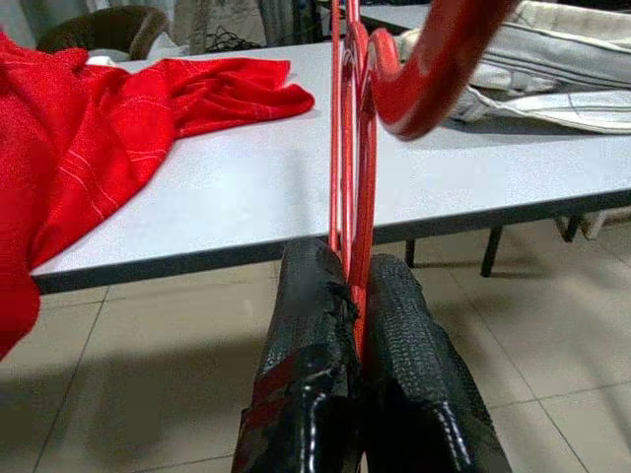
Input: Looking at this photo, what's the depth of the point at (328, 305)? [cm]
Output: 6.3 cm
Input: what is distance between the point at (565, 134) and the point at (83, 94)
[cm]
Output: 43.8 cm
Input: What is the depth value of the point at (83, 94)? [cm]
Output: 35.8 cm
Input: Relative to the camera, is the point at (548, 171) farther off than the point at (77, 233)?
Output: yep
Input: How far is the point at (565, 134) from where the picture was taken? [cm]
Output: 36.3 cm
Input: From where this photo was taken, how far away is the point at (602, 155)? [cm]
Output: 32.7 cm
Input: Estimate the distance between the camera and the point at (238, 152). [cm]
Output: 37.3 cm
